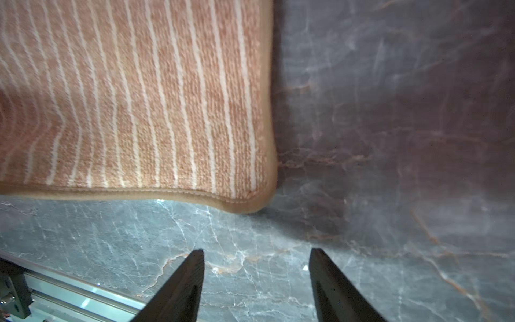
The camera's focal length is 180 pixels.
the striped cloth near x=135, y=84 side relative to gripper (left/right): left
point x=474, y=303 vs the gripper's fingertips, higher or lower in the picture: lower
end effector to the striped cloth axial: 5.7 cm
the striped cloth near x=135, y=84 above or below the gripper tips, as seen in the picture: above
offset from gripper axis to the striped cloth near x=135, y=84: left: 7.6 cm and up: 7.6 cm
